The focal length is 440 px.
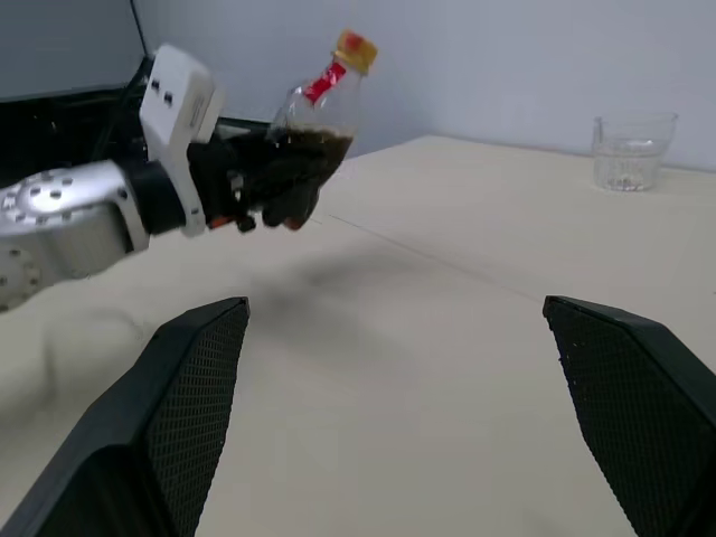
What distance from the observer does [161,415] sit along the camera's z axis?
0.061 m

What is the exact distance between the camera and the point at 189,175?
0.275 meters

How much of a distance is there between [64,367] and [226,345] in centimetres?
31.8

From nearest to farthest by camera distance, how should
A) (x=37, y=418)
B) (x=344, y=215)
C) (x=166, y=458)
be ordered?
(x=166, y=458)
(x=37, y=418)
(x=344, y=215)

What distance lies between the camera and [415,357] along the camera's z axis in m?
0.307

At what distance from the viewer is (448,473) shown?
22.1cm

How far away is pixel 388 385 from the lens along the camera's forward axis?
284 mm

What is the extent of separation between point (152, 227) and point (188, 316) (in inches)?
8.87

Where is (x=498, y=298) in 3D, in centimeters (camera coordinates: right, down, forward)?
(12.1, 2.2, 36.3)

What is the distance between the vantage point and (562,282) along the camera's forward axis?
1.225ft

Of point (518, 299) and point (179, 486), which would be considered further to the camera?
point (518, 299)

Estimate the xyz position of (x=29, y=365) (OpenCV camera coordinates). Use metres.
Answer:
(-0.250, 0.073, 0.341)

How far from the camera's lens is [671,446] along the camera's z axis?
63 millimetres

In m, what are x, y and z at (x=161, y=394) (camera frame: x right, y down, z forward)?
(-0.027, 0.017, 0.062)

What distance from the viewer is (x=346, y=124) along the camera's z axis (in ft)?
1.069

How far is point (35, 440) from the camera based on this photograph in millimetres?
271

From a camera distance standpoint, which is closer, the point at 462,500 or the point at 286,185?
the point at 462,500

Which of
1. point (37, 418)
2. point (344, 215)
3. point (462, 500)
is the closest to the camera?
point (462, 500)

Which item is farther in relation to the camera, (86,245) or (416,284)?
(416,284)

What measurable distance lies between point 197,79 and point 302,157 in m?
0.097

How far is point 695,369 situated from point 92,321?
430 millimetres

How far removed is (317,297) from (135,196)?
0.568 feet

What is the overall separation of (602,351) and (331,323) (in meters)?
0.281
